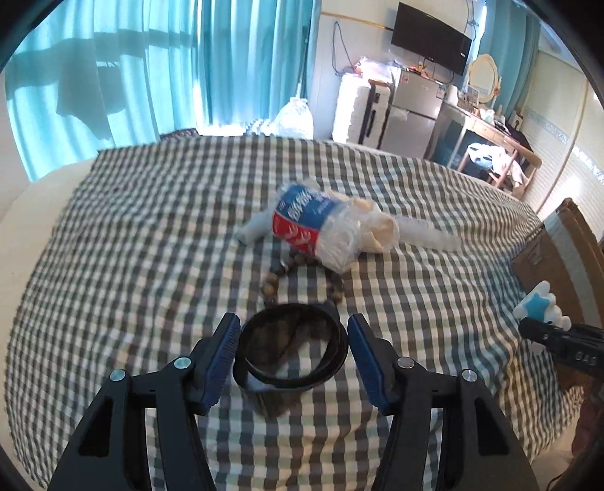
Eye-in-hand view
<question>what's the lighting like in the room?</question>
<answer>daylight, brightest by the curtains</answer>
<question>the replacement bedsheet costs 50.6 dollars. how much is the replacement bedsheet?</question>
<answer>the replacement bedsheet is 50.6 dollars.</answer>
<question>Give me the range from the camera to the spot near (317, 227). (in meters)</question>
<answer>The camera is separated from the spot near (317, 227) by 0.194 m.</answer>
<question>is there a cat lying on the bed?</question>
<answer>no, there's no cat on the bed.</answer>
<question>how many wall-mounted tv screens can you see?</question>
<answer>just one</answer>
